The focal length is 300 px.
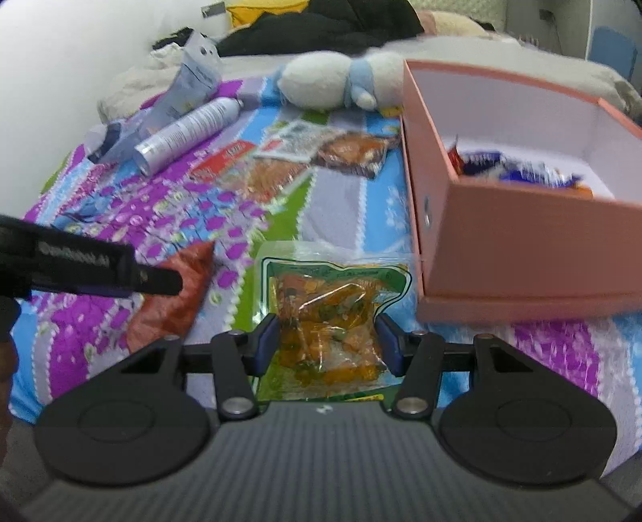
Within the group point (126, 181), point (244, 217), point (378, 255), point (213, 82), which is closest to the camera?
point (378, 255)

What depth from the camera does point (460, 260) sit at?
0.155m

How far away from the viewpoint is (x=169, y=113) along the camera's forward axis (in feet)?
1.338

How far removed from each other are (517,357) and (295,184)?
0.301 m

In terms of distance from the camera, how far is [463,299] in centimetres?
17.6

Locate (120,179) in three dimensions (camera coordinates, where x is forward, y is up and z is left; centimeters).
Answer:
(39.4, 11.3, 33.5)

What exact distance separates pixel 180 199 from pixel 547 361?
409mm

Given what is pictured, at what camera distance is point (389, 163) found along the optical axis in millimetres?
342

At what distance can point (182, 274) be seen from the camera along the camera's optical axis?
0.220m

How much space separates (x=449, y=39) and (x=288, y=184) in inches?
32.40

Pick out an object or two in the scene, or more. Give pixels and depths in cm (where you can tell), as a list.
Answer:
- green-edged pickle pouch [329,317]
- pink box [521,249]: 13.8 cm

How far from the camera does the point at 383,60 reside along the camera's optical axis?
0.393m

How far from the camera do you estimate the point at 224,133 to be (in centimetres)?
46.5

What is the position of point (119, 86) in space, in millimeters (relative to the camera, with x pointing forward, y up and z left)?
(641, 493, 627)

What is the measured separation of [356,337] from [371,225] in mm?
160

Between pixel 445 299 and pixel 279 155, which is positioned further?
pixel 279 155

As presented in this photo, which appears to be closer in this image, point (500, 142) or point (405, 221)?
point (405, 221)

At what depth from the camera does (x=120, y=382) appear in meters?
0.056
